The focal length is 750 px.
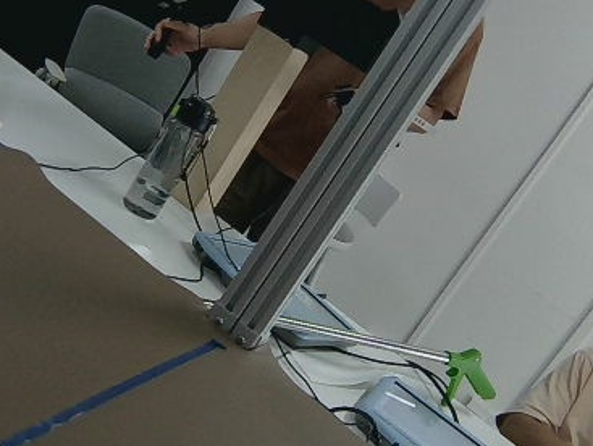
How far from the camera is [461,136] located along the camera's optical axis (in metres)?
2.66

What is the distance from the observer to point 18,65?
1737 mm

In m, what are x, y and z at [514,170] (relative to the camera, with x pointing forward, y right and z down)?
(2.608, 0.758, -0.184)

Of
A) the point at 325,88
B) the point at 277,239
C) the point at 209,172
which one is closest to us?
the point at 277,239

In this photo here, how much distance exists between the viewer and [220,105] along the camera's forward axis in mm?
1520

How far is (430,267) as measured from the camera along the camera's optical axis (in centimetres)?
271.5

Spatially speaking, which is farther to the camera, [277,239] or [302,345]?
[302,345]

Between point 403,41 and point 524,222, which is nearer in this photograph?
point 403,41

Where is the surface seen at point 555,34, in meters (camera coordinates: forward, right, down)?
(2.542, 0.882, -0.643)

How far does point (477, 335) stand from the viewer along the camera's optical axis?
2.68m

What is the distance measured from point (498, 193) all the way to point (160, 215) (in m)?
1.56

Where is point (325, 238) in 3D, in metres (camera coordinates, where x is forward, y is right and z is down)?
(0.788, 0.030, 0.016)

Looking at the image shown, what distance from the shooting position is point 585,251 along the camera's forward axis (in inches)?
100.53

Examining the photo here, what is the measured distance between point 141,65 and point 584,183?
161.6 cm

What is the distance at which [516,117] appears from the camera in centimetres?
259.7

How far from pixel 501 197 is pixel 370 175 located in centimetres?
196.1

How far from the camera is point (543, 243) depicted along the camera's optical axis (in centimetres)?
259.2

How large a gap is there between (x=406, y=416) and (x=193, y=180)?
644mm

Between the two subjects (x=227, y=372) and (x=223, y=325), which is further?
(x=223, y=325)

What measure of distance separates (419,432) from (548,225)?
1632 mm

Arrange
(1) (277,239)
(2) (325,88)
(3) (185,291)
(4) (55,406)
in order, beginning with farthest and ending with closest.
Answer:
(2) (325,88), (3) (185,291), (1) (277,239), (4) (55,406)

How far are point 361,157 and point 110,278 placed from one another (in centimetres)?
29.3

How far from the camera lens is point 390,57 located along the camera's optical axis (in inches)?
29.77
